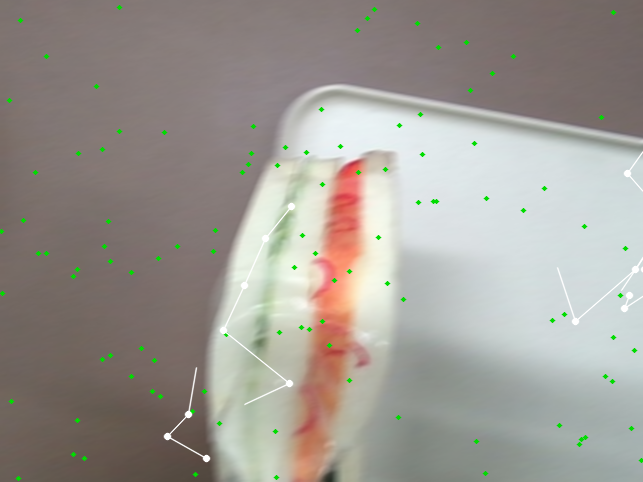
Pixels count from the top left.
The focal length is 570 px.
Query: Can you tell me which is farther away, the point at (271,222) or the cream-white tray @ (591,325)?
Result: The cream-white tray @ (591,325)
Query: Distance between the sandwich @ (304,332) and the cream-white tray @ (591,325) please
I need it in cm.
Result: 27.4 cm
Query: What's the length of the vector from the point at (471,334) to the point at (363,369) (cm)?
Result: 23.5 cm
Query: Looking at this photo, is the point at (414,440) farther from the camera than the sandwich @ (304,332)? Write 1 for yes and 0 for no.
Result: 1
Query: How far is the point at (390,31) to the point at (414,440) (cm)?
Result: 26.9 cm
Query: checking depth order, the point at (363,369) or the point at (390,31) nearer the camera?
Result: The point at (363,369)
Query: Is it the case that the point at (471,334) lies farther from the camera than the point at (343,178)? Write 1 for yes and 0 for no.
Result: 1
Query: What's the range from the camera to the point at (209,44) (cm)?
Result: 38.3 cm
